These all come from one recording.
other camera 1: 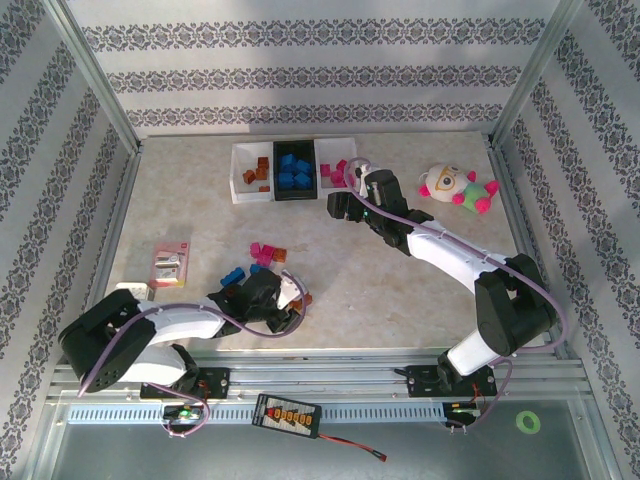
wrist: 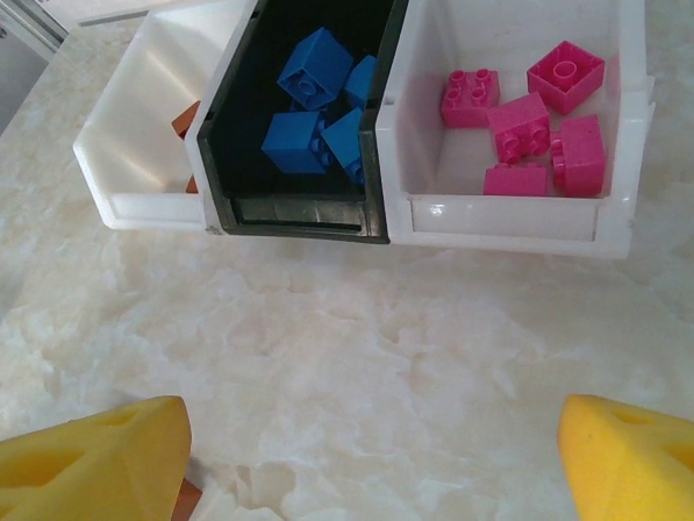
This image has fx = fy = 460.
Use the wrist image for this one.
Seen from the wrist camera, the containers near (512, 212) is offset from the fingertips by 0.07 meters to the right.
